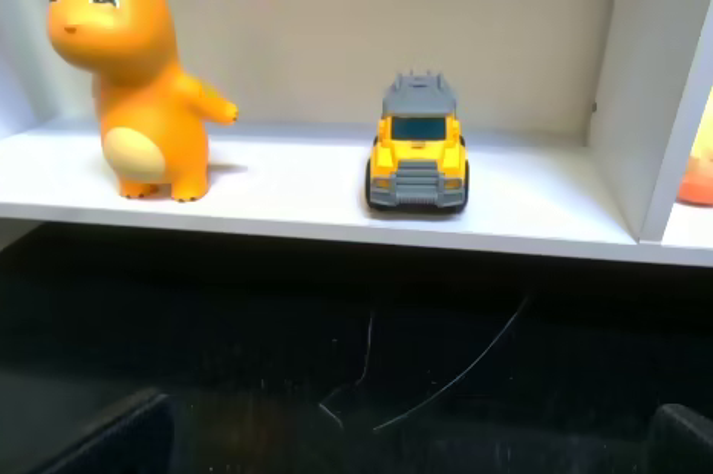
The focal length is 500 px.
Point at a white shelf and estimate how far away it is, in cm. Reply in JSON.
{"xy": [289, 201], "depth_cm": 32.9}
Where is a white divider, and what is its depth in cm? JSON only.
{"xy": [655, 107], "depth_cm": 27.1}
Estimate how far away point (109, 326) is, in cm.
36.8
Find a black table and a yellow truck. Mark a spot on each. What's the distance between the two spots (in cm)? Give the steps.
Black table: at (366, 384), depth ≈ 31.4 cm
Yellow truck: at (418, 141), depth ≈ 28.6 cm
Gap across the image ≈ 15.0 cm
Depth gap = 31.4 − 28.6 = 2.8 cm
Distance = √(gap across the image² + depth gap²) = √(15.0² + 2.8²) = 15.3 cm
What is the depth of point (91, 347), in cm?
34.8
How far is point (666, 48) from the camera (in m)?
0.265
